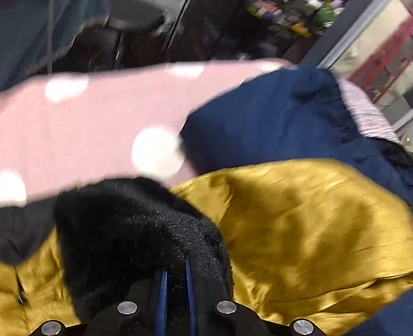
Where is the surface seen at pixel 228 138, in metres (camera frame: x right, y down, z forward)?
(0.027, -0.034, 0.290)

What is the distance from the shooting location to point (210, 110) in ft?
0.998

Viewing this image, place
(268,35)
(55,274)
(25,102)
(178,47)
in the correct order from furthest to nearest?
(178,47)
(268,35)
(25,102)
(55,274)

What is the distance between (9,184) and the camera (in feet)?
0.704

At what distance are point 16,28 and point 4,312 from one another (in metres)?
0.739

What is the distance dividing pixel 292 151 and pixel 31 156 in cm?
31.7

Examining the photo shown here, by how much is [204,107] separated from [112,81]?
0.152m

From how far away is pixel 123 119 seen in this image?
0.316 m

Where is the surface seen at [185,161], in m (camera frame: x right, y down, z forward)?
(-0.027, -0.008, 0.321)

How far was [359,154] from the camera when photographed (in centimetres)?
30.6

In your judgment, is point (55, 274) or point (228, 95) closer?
point (55, 274)

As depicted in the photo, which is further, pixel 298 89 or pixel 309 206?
pixel 298 89

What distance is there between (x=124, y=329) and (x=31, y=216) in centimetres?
20.8

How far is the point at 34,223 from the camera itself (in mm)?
200

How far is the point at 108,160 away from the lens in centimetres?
27.9

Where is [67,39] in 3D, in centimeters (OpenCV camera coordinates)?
(-42.0, -42.6, 63.1)

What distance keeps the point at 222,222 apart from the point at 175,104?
0.659 feet

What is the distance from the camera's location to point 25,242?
186 millimetres

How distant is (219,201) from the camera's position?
0.235 m

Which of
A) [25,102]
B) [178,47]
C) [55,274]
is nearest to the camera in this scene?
[55,274]

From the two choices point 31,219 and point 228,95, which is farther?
point 228,95

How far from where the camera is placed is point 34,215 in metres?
0.205

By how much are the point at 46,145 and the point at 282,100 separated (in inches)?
12.10
